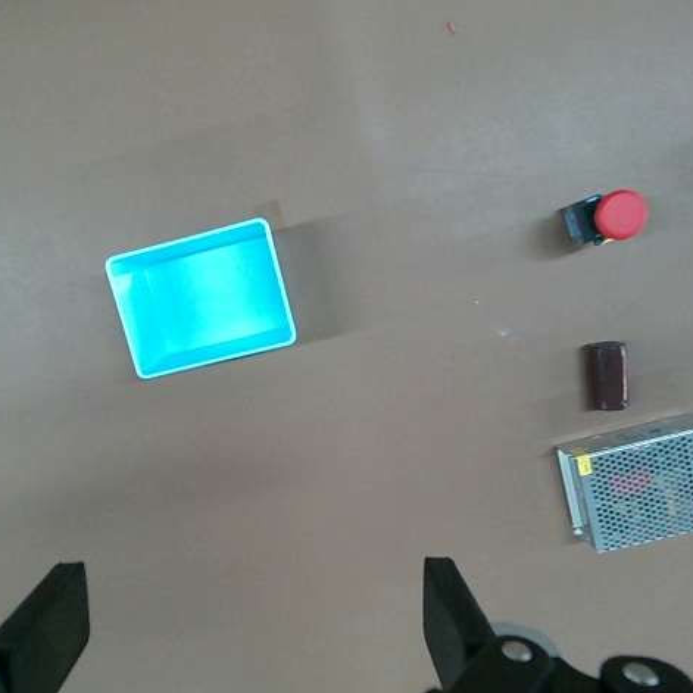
Does the red button appear on the left or right relative to the tool tip?
Right
What is the projected distance from the fingertips to the red button along the approach direction?
295 mm
What's the vertical misalignment between the gripper heading and the red button, seen in the wrist cam?
152 mm up
